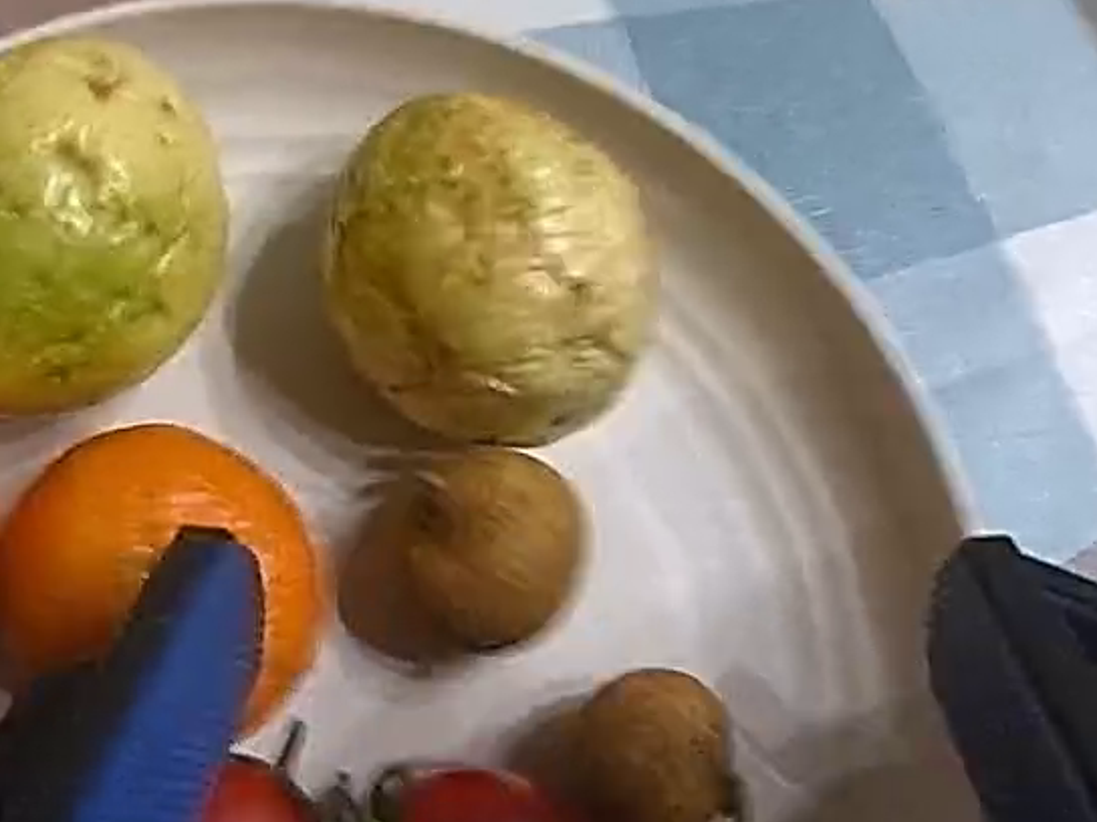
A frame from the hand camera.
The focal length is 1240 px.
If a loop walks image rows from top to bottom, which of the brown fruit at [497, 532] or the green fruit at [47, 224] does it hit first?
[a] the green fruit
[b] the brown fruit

[a]

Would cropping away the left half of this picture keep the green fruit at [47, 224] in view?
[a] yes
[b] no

[b]

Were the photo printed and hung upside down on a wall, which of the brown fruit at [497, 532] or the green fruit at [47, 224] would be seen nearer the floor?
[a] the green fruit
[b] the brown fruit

[a]

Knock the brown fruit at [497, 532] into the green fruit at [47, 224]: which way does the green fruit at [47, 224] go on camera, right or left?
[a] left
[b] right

[a]

